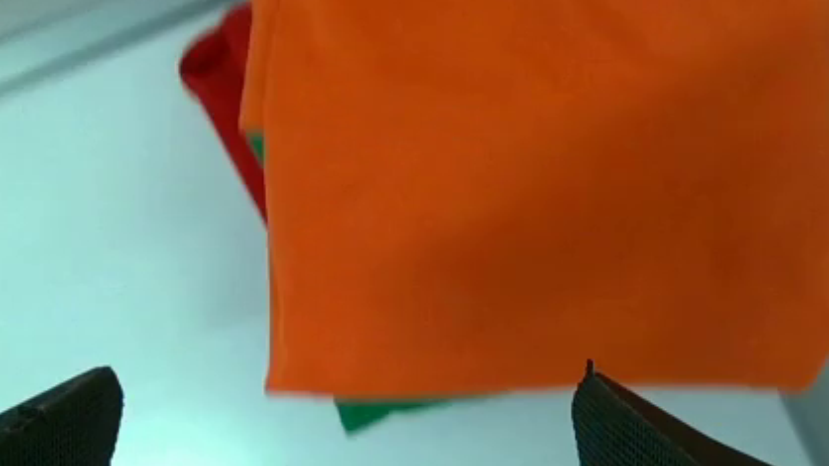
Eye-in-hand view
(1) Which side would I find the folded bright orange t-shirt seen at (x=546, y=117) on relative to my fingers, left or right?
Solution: right
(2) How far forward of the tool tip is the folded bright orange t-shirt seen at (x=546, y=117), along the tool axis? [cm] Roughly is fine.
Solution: 14
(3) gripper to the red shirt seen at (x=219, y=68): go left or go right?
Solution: left
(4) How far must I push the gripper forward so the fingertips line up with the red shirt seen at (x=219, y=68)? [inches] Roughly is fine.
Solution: 10
